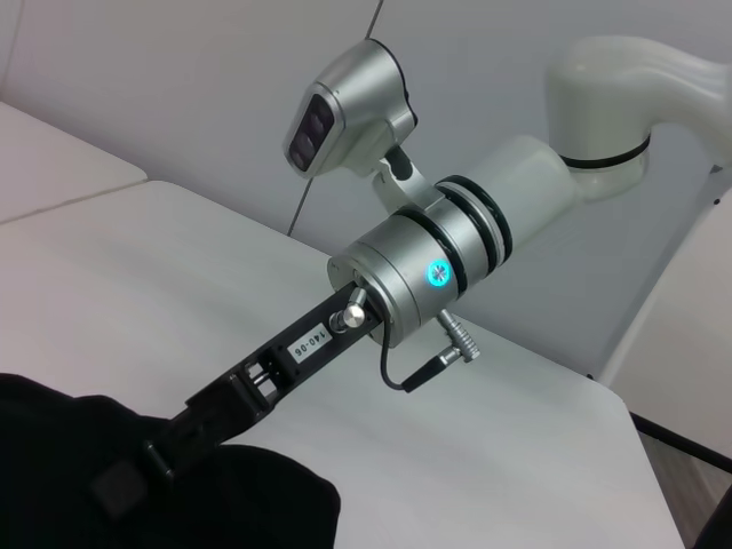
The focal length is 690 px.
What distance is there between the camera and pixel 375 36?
698 millimetres

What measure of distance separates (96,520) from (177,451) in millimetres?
45

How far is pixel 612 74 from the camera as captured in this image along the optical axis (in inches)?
14.47

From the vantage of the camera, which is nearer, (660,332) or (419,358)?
(419,358)

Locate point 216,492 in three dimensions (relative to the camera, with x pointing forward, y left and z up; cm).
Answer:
(35.8, 7.2, -11.0)

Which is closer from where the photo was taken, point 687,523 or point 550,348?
point 550,348

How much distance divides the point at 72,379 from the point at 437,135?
17.54 inches

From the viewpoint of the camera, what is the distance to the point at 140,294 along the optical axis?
521mm

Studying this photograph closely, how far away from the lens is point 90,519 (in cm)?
31.5

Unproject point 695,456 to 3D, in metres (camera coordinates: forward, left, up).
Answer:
(2.140, -1.026, -0.545)

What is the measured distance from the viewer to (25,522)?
0.30 metres

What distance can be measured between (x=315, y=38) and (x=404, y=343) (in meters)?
0.32

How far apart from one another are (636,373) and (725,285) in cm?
34.8

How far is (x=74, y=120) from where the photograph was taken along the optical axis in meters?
0.78

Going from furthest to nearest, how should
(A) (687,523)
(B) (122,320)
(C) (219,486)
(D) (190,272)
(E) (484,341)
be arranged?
(A) (687,523) → (E) (484,341) → (D) (190,272) → (B) (122,320) → (C) (219,486)

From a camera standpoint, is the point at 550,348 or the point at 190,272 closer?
the point at 190,272

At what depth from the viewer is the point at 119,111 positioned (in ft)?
2.53

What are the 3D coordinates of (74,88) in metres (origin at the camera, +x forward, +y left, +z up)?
(0.772, 0.311, 0.208)

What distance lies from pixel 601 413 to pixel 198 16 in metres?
0.56

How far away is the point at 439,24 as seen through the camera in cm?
68.3

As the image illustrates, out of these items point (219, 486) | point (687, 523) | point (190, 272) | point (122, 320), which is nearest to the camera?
point (219, 486)

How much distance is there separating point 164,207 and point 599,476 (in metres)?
0.47

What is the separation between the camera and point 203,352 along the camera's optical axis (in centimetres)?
48.3
